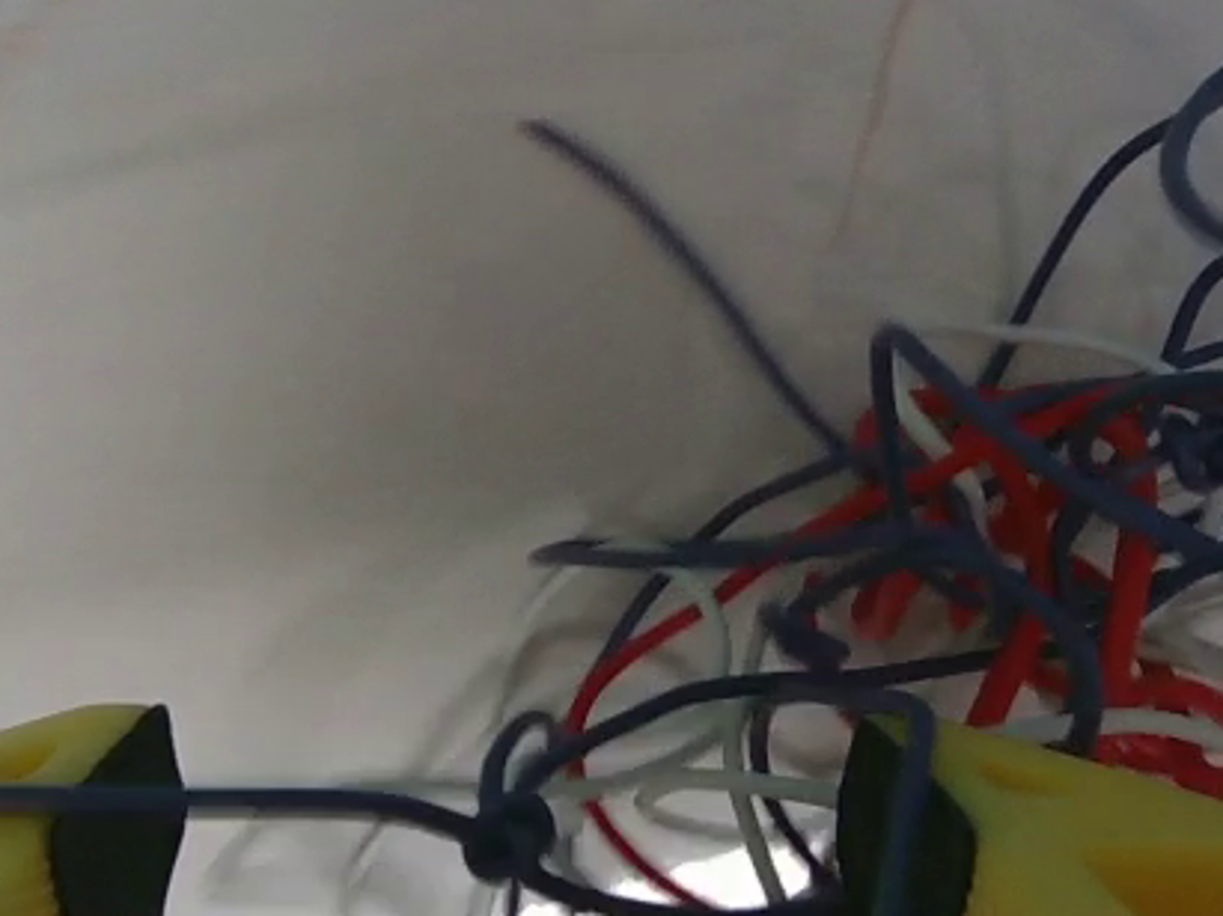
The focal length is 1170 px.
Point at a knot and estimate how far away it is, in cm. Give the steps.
Pixel: (513, 831)
Opposite edges: (465, 864), (548, 812)
Apparent size = sqrt((548 - 465)**2 + (864 - 812)**2) = 98 px
True size ~ 1.2 cm
Distance from the camera = focal length * true size / apparent size = 1170 * 1.2 / 98 = 14.3 cm
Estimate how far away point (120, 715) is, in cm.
8.8
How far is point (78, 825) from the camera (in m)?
0.076
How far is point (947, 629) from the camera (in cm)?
13.6
